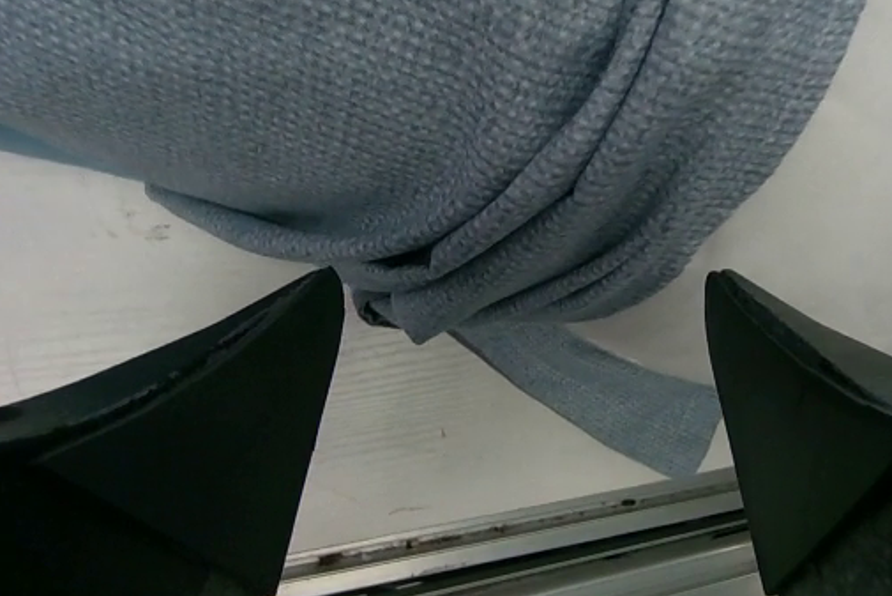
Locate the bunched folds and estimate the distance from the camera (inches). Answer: (597,133), 6 inches
